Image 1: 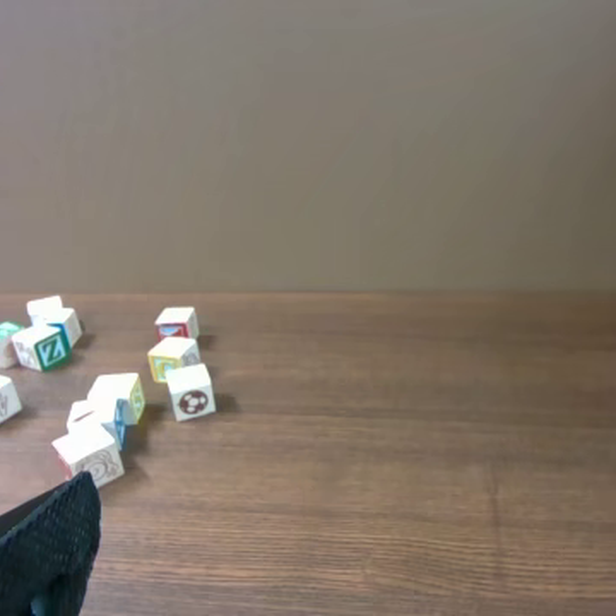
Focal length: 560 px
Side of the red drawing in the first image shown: left.
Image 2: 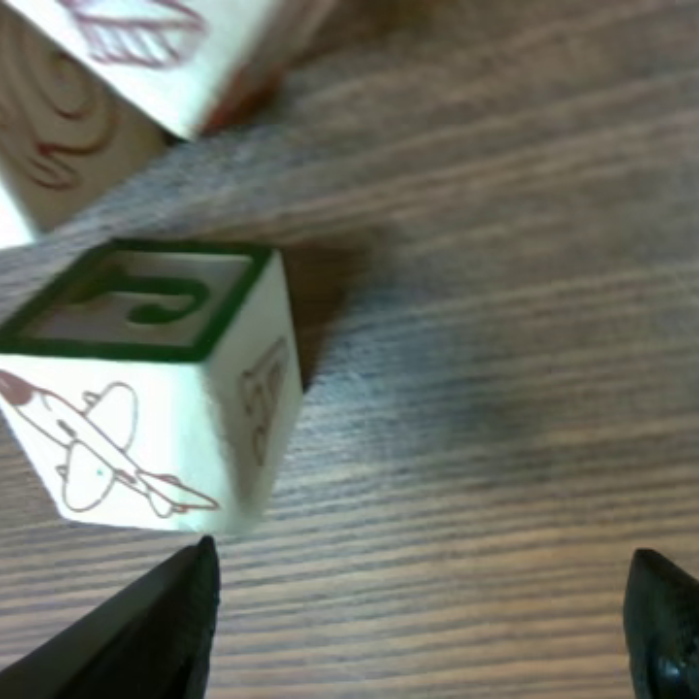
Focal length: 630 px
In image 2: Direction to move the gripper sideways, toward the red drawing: left.
